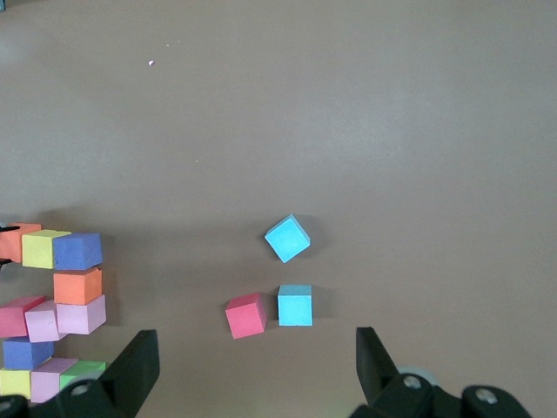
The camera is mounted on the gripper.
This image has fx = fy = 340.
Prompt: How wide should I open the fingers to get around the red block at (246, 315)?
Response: About 2.9in.

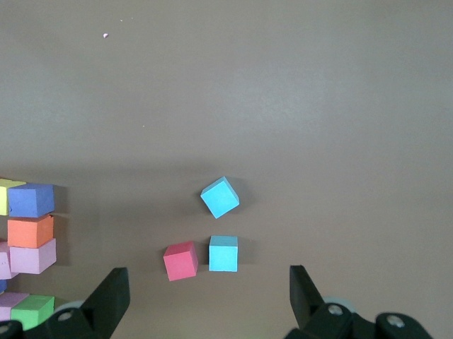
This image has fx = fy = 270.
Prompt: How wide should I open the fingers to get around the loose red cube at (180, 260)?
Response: About 2.8in.

